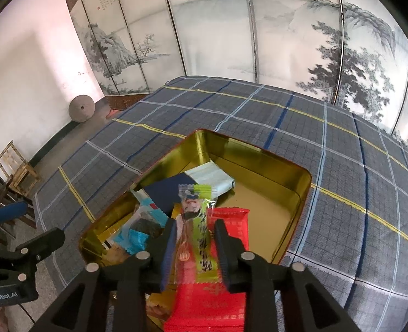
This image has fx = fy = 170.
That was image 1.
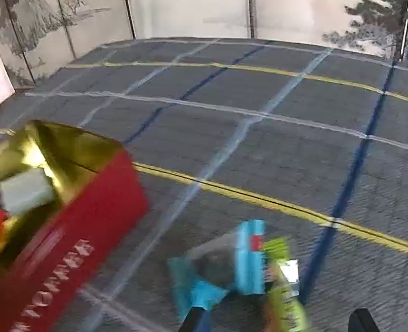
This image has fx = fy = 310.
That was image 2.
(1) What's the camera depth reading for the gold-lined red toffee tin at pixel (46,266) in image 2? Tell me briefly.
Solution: Somewhere near 15.6 centimeters.
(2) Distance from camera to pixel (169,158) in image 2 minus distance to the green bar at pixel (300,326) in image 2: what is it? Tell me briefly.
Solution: 14.9 centimeters behind.
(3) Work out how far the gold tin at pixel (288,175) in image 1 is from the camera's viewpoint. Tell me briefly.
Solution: Close to 19.7 centimeters.
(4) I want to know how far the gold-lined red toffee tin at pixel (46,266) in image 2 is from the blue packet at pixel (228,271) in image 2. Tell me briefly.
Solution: About 10.5 centimeters, straight-line.
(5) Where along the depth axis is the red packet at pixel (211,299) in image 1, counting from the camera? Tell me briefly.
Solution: Around 8.7 centimeters.
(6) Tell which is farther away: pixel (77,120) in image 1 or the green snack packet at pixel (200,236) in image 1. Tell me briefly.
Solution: The farther one is pixel (77,120) in image 1.
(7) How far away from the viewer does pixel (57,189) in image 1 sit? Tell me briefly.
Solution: Estimated at 27.7 centimeters.
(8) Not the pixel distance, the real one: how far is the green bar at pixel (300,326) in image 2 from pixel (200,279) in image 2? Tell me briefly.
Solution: ~5.4 centimeters
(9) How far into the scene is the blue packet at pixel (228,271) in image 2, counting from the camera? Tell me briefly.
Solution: About 14.5 centimeters from the camera.
